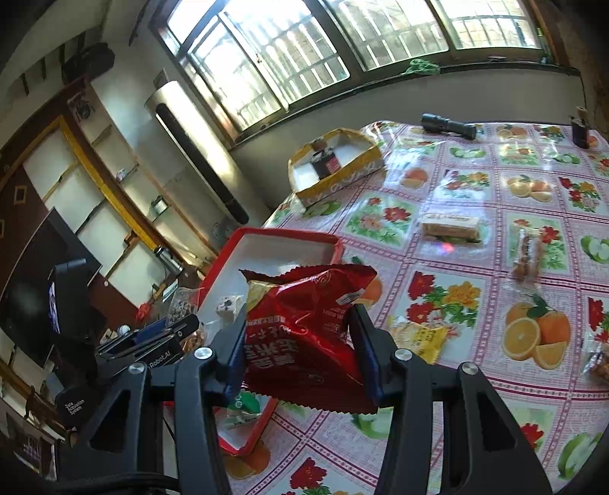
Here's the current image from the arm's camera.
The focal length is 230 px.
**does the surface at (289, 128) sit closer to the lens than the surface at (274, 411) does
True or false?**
False

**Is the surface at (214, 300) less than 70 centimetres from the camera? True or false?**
True

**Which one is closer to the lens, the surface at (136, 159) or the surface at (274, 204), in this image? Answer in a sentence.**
Comparing the surface at (136, 159) and the surface at (274, 204), the smaller distance from the camera belongs to the surface at (136, 159).

